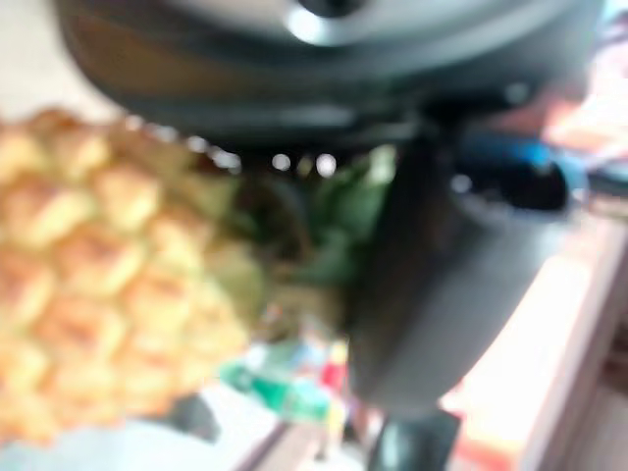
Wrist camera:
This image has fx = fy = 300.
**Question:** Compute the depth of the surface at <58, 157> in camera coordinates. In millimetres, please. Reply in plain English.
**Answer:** The camera's distance to the surface at <58, 157> comes out to 65 mm.

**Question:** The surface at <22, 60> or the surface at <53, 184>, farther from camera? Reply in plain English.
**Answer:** Looking at the surface at <22, 60> and the surface at <53, 184>, the one further back is the surface at <22, 60>.

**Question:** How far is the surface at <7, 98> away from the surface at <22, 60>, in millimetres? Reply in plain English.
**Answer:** As the crow flies, the surface at <7, 98> to the surface at <22, 60> is 23 mm.

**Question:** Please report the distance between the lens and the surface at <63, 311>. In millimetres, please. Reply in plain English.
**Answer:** Seen from the camera, the surface at <63, 311> lies at a depth of 66 mm.

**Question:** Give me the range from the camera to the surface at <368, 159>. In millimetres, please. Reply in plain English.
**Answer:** The surface at <368, 159> appears at a camera distance of 81 mm.

